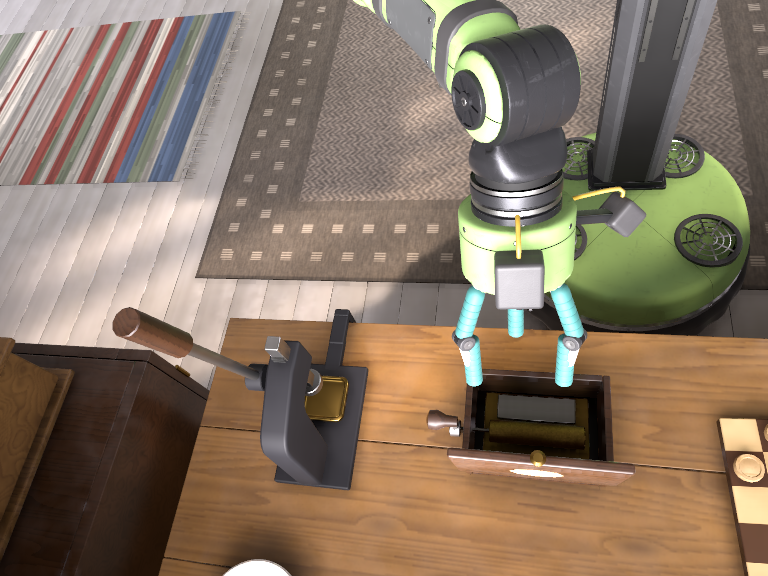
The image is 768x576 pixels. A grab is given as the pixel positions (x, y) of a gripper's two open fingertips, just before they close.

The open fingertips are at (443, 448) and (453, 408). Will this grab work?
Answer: Yes

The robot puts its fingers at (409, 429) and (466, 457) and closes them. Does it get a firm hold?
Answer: No

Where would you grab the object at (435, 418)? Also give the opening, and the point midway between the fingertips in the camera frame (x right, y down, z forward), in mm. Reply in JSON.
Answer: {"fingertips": [[442, 444], [445, 409]], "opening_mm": 42, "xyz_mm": [71, 162, 685]}

